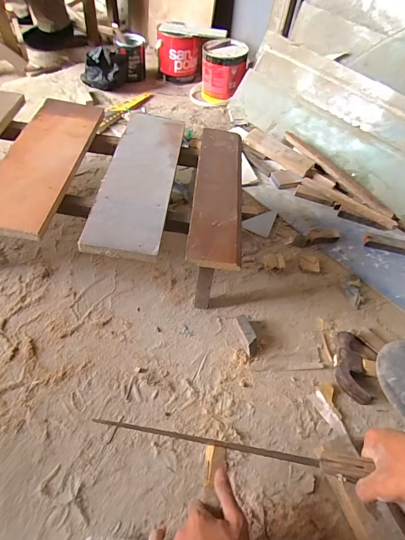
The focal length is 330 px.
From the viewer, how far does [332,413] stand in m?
0.578

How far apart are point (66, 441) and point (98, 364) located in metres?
0.127

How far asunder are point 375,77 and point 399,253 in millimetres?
494

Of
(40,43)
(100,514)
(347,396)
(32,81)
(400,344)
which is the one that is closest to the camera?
(100,514)

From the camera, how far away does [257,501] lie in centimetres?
49.5

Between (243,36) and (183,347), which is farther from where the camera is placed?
(243,36)

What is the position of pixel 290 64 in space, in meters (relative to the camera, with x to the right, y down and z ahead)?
(0.272, -0.637, 1.035)

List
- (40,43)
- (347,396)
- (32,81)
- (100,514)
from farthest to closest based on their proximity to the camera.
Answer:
1. (40,43)
2. (32,81)
3. (347,396)
4. (100,514)

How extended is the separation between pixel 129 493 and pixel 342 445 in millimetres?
336

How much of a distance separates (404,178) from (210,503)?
877 millimetres

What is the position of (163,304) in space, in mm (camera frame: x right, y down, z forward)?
(-79, 70, 684)

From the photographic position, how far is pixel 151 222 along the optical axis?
507 millimetres

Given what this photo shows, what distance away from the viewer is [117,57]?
3.500ft

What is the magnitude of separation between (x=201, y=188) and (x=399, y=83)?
0.681 m

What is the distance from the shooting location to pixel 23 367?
0.581m

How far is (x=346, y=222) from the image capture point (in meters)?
0.877

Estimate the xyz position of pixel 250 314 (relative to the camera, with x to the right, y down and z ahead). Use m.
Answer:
(0.099, 0.092, 0.688)

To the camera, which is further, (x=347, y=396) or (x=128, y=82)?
(x=128, y=82)

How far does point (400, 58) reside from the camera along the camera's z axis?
33.06 inches

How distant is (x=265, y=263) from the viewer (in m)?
0.749

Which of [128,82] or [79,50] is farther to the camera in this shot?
[79,50]

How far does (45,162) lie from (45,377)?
14.36 inches

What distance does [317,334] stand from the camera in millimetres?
674
